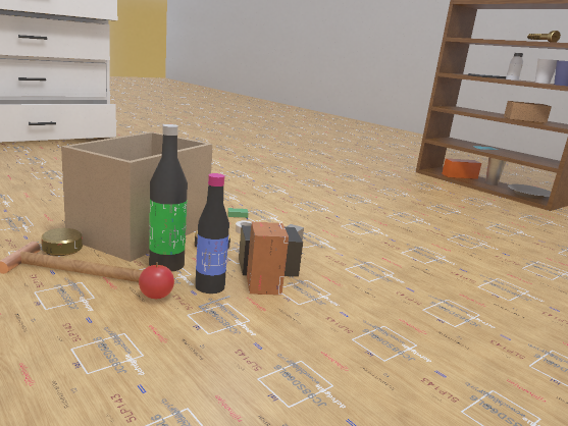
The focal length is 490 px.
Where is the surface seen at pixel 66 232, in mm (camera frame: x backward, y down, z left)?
(-1066, 45, 487)

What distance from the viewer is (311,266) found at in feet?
3.694

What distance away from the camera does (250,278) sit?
0.967 m

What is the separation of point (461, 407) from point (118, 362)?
0.505m

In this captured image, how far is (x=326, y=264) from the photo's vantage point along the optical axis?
3.761 feet

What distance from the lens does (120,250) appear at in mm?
1047

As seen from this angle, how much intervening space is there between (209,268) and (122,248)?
236mm

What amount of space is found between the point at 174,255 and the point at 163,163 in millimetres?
193

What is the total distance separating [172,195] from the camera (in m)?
0.966

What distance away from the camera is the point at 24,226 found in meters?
1.160

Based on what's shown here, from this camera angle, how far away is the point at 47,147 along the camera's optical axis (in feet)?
6.407

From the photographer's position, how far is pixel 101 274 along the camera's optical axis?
3.129 ft

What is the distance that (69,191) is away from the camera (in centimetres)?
107.4

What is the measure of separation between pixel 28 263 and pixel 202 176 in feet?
1.483

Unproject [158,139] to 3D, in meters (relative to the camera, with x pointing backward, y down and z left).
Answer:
(-1.291, -0.196, 0.336)

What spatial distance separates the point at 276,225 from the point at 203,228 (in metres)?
0.157

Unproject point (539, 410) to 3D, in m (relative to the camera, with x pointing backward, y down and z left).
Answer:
(-0.738, 0.287, -0.369)
